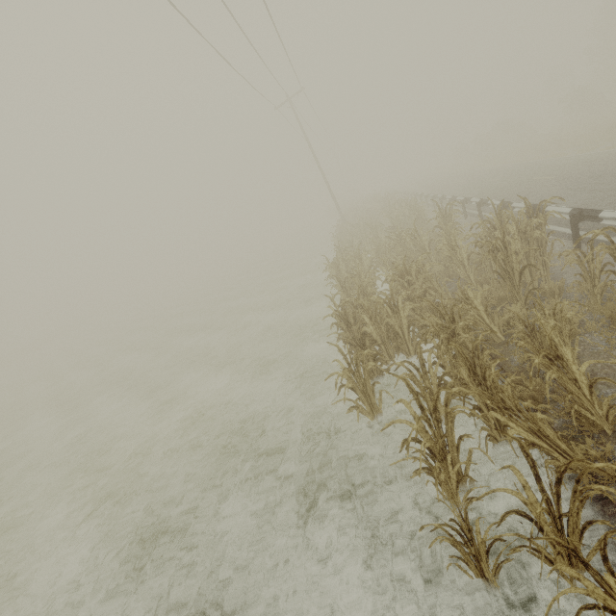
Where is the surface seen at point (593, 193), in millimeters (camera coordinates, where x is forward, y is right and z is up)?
(10109, 9367, 3744)

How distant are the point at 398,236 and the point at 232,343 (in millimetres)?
8541

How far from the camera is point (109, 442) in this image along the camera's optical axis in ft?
33.0

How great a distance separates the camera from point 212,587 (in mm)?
4312

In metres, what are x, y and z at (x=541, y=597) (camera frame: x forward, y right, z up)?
(2.89, 2.19, -2.72)

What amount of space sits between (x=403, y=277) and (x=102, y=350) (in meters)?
28.7

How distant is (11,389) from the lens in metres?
27.2

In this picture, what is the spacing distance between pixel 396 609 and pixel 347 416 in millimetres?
3225

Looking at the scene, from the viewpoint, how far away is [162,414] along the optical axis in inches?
406

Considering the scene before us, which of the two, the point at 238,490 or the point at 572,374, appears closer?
the point at 572,374

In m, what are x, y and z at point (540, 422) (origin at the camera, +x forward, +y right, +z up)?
(3.14, 2.37, -1.16)

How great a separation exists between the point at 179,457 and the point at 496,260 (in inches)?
329

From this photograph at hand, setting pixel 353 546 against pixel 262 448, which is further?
pixel 262 448

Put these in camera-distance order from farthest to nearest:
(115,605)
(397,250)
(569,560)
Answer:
(397,250) → (115,605) → (569,560)

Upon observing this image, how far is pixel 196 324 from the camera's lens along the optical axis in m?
21.2

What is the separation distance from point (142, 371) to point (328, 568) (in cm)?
1526

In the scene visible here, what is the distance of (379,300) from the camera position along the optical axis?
6559mm

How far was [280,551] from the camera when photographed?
14.3ft

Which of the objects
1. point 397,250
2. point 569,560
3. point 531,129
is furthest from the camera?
point 531,129

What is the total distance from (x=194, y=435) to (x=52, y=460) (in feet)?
21.5

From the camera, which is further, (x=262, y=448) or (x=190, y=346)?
(x=190, y=346)
